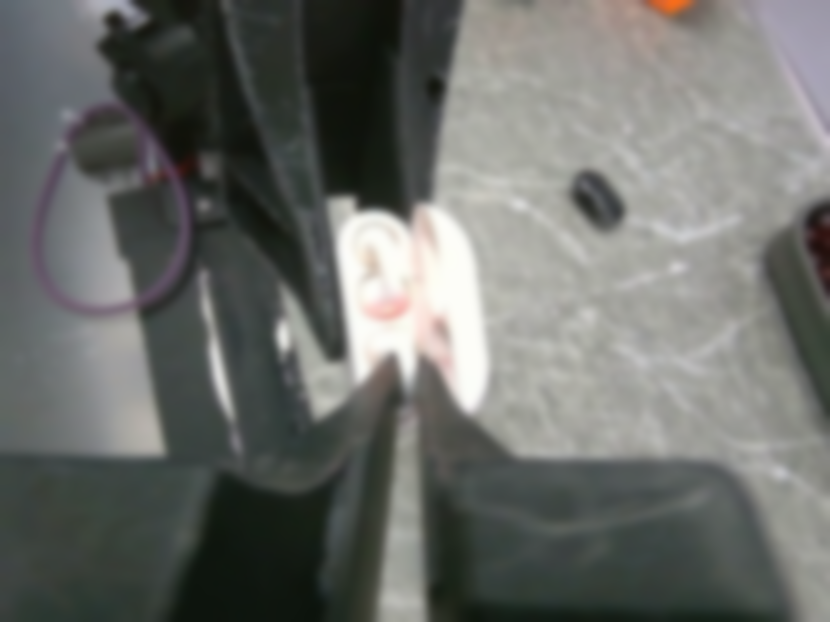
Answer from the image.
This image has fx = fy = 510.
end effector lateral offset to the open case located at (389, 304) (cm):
left by 0.5
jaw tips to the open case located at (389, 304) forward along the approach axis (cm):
1.5
